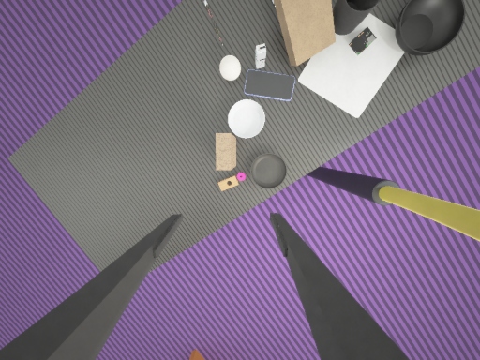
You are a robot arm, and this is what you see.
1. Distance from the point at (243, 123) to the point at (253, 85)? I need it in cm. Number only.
12
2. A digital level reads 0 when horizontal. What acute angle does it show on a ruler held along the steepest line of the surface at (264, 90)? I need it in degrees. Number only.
0
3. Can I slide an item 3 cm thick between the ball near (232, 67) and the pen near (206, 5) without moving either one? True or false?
true
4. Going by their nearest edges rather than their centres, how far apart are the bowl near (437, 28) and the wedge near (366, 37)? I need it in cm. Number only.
4
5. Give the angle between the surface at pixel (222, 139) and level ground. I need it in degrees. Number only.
0
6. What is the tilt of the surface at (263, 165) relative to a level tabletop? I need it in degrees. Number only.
1
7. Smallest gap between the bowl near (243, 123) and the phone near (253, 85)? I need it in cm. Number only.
3
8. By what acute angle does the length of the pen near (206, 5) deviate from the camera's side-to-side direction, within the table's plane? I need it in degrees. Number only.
67
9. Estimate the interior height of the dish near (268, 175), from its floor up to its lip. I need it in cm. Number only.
2
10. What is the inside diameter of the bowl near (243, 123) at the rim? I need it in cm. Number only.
12
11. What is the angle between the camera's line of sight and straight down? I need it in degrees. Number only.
10
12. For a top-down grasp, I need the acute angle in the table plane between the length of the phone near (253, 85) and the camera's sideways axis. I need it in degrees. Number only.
10
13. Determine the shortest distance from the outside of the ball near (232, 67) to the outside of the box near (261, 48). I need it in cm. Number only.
5
